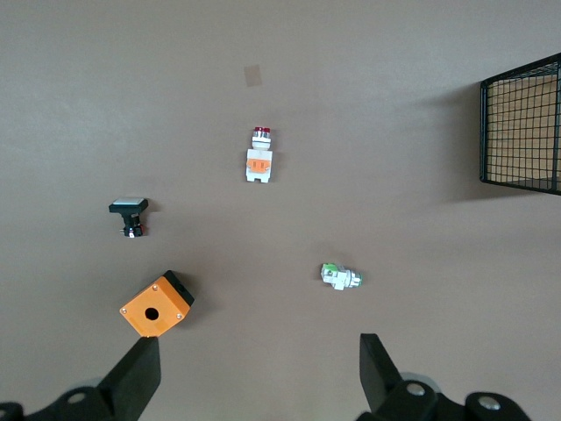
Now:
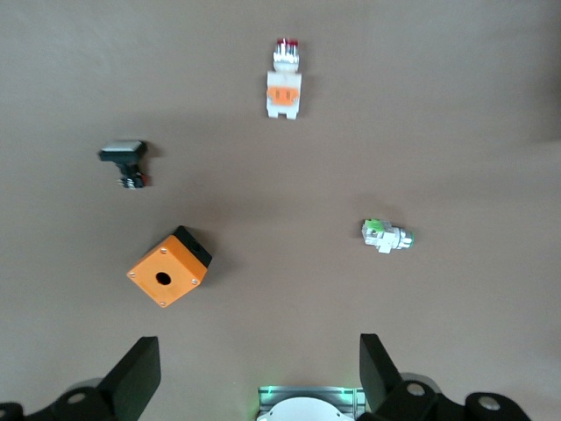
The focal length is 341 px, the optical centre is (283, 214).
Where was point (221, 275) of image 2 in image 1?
[201, 316]
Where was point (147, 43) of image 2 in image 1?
[158, 126]
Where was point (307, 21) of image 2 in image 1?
[276, 116]
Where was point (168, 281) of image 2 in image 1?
[156, 316]
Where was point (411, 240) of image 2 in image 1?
[360, 279]
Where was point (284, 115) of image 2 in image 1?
[259, 180]
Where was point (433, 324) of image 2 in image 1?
hidden
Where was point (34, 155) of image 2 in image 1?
[51, 208]
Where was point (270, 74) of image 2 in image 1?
[249, 150]
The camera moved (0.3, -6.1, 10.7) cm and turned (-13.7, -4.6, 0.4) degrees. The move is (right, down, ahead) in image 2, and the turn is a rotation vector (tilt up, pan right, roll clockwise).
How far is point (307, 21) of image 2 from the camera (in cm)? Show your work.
Same point in image 1: (276, 116)
Lens distortion: small
Corrected for the turn = (276, 116) rotated by (13.7, 4.6, -0.4) degrees = (303, 19)
Shift in x = 303 - 307 = -4 px, too small to triangulate
Estimated depth ~ 37.1 cm
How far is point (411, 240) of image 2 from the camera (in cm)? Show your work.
Same point in image 1: (360, 279)
Lens distortion: small
Corrected for the turn = (360, 279) rotated by (13.7, 4.6, -0.4) degrees = (388, 197)
Shift in y = 197 - 240 = -43 px
Pixels from centre = 197 - 214 = -17 px
Depth = (focal length * move down - pixels from centre * move ahead) / shift = (341 * (-6.1) - (-17) * 10.7) / (-43) = (-2080.1 - (-181.9)) / (-43) = -1898.2 / (-43) = 44.1 cm
